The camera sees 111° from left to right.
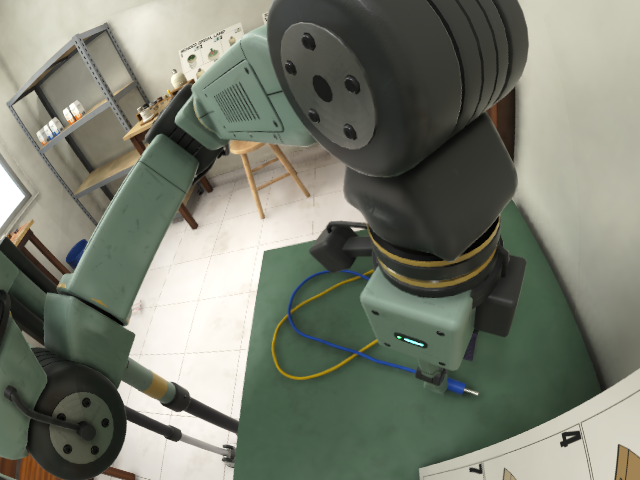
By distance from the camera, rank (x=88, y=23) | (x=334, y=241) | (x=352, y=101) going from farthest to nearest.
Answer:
(x=88, y=23), (x=334, y=241), (x=352, y=101)

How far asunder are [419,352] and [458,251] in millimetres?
78

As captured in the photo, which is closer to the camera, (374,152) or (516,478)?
(374,152)

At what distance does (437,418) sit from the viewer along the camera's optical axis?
0.908 ft

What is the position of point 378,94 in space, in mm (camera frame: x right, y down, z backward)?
(14, -34, -72)

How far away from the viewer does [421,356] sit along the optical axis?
16.7 cm

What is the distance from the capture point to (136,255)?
28.6 centimetres

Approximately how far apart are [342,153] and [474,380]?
11.52 inches

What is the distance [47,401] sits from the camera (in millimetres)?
171

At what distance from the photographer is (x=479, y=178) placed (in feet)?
0.353

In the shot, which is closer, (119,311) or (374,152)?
(374,152)

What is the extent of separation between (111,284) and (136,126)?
179.3 centimetres

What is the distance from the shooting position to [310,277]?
17.78 inches

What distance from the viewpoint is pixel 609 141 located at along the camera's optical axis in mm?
189

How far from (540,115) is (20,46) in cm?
307.0

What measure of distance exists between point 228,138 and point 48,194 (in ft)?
9.091

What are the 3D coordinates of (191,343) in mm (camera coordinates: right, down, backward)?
(-624, 503, -1464)

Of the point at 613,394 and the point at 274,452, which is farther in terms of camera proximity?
the point at 274,452

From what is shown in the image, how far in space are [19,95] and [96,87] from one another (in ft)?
1.959

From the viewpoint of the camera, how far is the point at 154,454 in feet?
3.551

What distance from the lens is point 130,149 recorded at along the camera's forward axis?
2197 mm

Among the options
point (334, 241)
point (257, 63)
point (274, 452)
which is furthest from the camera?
point (274, 452)

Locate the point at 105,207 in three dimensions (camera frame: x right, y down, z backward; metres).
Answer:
(-1.993, -0.302, -2.607)
